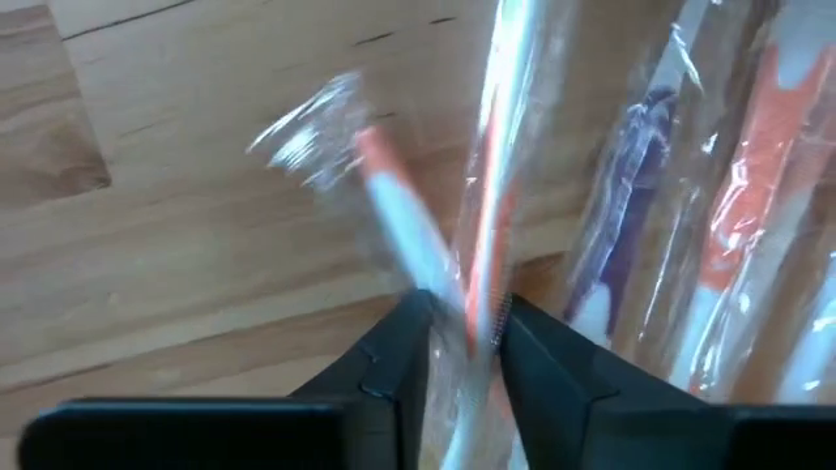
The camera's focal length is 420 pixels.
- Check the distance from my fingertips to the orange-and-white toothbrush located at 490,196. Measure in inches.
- 1.2 in
